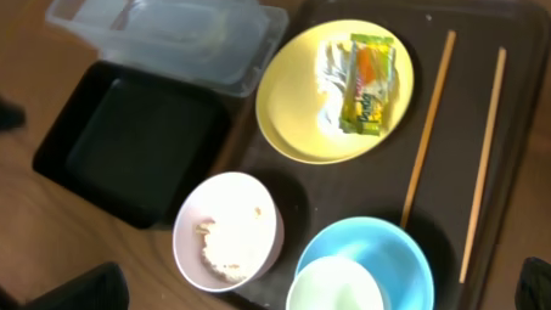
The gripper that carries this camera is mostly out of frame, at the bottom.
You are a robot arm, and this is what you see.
How far must I translate sideways so my jaws align with the pale yellow plate at (288, 101) in millimetres? Return JSON. Use signs: + is right.
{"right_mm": -33}
Work out how far left or right the thin wooden chopstick at (502, 52) is from the claw. Measure in millimetres. Return JSON. Positive means right.
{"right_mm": 193}
Give me the range from the camera to the thin wooden chopstick at (502, 52). Measure in millimetres. Return JSON.
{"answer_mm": 407}
